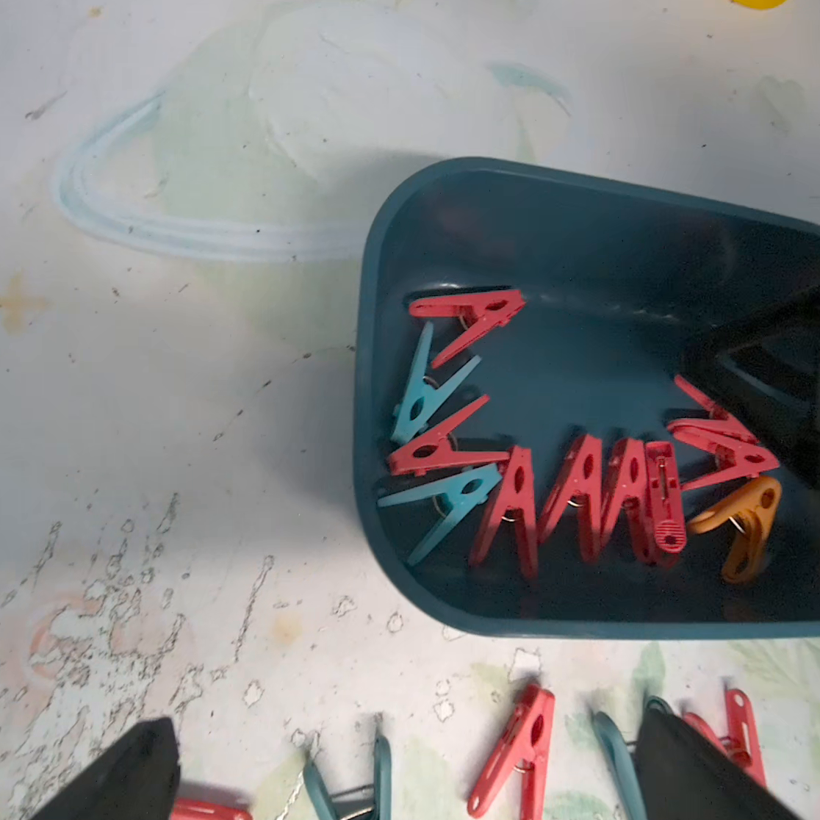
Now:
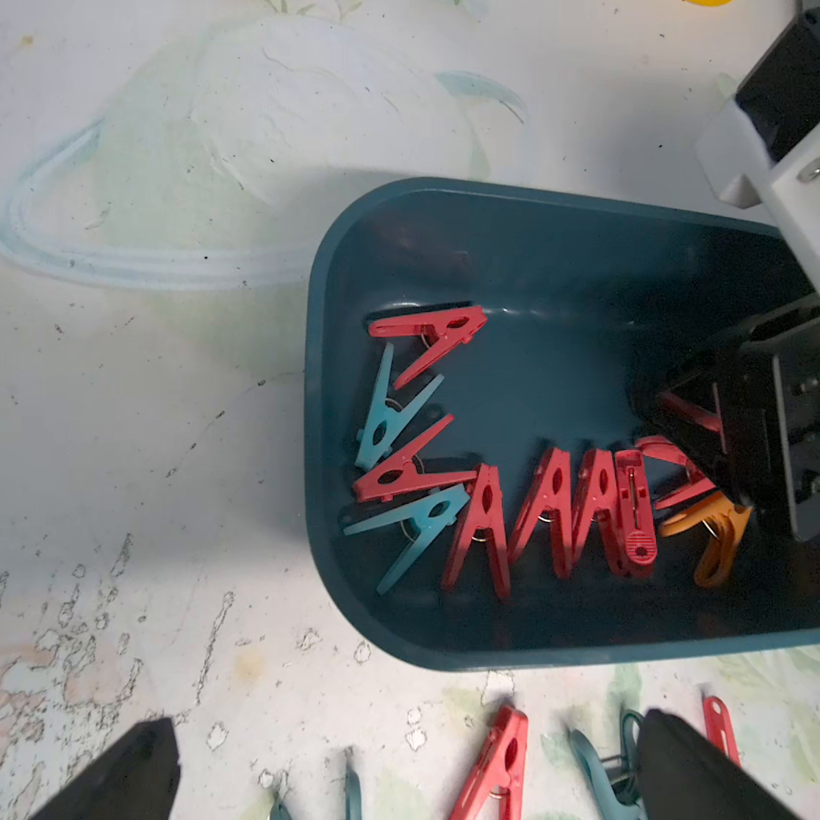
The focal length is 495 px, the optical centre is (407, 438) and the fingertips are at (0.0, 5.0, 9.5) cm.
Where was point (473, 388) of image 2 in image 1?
[508, 371]
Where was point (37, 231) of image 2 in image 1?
[99, 196]
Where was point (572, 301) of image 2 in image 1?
[608, 291]
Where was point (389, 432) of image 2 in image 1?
[426, 409]
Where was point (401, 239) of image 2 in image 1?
[448, 220]
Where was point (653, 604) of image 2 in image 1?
[679, 591]
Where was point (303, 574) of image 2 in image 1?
[341, 541]
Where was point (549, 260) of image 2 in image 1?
[590, 248]
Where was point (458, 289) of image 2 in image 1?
[498, 273]
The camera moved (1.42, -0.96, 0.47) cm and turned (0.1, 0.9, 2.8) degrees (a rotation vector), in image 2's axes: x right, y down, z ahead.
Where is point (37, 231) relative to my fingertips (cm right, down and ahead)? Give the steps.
In image 1: (99, 196)
Lens distortion: small
With the camera's turn undone = (99, 196) rotated by (-0.1, -0.9, -2.8) degrees = (77, 210)
Shift in x = 77 − 37 = 40 px
Pixels from centre = 77 − 407 = -330 px
Depth = (focal length × move right − pixels from centre × move ahead) ÷ shift = (495 × 1.42 − (-330) × 0.47) ÷ 40 = (702.9 − (-155.1)) ÷ 40 = 858 ÷ 40 = 21.4 cm
Right of the camera ≈ -16.0 cm
Down from the camera ≈ -8.5 cm
From the fingertips = (right, down, depth) − fingertips = (-16.0, -8.5, 21.4) − (0.0, 5.0, 9.5) = (-16.0, -13.5, 11.9) cm
Between the fingers? no
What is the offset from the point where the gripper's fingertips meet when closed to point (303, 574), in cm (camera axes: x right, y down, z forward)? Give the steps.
In image 1: (341, 541)
Lens distortion: small
With the camera's turn undone = (341, 541) rotated by (-0.1, -0.9, -2.8) degrees = (338, 545)
Shift in x = 338 − 303 = 35 px
Pixels from centre = 338 − 407 = -69 px
Depth = (focal length × move right − pixels from centre × move ahead) ÷ shift = (495 × 1.42 − (-69) × 0.47) ÷ 35 = (702.9 − (-32.43)) ÷ 35 = 735.33 ÷ 35 = 21.0 cm
Right of the camera ≈ -4.4 cm
Down from the camera ≈ 5.4 cm
From the fingertips = (right, down, depth) − fingertips = (-4.4, 5.4, 21.0) − (0.0, 5.0, 9.5) = (-4.4, 0.4, 11.5) cm
Between the fingers? no
